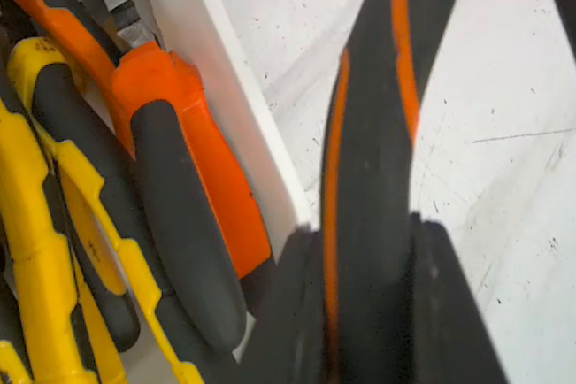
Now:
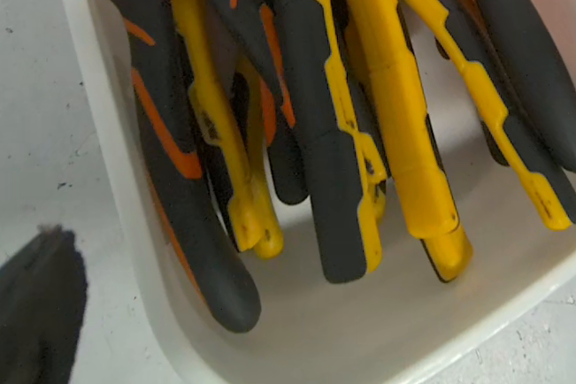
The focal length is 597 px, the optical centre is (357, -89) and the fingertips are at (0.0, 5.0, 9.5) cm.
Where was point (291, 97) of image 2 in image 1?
out of view
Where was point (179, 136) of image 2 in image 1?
out of view
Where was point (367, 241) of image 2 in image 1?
out of view
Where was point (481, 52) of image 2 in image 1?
[138, 227]
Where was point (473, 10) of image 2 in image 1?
[136, 173]
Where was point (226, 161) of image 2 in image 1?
out of view
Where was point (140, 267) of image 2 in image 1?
out of view
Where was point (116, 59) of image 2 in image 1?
out of view
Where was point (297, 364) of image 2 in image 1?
out of view
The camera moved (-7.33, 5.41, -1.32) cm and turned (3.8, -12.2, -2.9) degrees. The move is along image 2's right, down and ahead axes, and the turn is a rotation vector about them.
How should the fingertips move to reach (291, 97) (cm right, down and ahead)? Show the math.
Same point in image 1: out of view, so can't triangulate
Depth by eye ≈ 17.0 cm
Right of the camera ≈ -1.9 cm
Down from the camera ≈ 5.0 cm
From the fingertips = (right, down, depth) − fingertips = (-1.9, 5.0, 17.0) − (0.0, 5.0, 9.5) = (-1.9, 0.0, 7.5) cm
If I closed now, would that point be between the fingertips? no
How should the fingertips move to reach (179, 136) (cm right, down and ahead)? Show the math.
Same point in image 1: out of view, so can't triangulate
Depth by eye ≈ 17.4 cm
Right of the camera ≈ -5.2 cm
Down from the camera ≈ 6.2 cm
From the fingertips = (right, down, depth) − fingertips = (-5.2, 6.2, 17.4) − (0.0, 5.0, 9.5) = (-5.2, 1.2, 7.9) cm
If I closed now, would that point be between the fingertips? no
